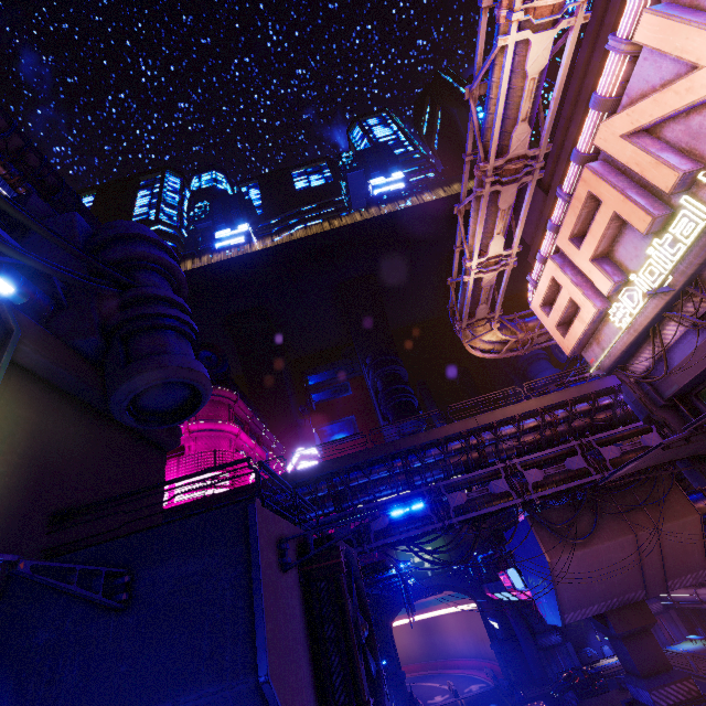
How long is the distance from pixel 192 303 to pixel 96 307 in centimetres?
6788

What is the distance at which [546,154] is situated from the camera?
19625 millimetres

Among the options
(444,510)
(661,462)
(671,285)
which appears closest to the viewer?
(671,285)

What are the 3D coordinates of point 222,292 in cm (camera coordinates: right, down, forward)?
(-2713, -1248, 7325)

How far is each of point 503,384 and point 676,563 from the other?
4702 cm

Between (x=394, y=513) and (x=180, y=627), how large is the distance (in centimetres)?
439

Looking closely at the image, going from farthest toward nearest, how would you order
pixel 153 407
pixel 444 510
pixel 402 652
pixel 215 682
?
1. pixel 402 652
2. pixel 444 510
3. pixel 153 407
4. pixel 215 682

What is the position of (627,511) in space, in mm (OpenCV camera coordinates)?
(16186, 9347, 20844)

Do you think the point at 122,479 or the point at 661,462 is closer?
the point at 122,479

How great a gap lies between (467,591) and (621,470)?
163 feet

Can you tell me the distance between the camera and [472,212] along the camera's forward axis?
16.4m

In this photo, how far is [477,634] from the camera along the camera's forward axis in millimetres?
55719

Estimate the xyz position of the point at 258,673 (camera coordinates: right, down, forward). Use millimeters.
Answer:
(-1461, 4965, 5469)

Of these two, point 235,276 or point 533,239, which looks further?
point 235,276

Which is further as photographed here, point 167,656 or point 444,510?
point 444,510

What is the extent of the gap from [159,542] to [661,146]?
16089 mm

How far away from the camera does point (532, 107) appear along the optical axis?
1315cm

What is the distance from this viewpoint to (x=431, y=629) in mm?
67375

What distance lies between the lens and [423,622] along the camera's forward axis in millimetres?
69375

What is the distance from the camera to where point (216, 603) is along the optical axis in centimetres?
614

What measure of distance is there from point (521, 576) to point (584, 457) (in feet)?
40.8

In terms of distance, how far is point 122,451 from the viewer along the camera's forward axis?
36.4 ft

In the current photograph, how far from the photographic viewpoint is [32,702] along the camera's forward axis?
575cm
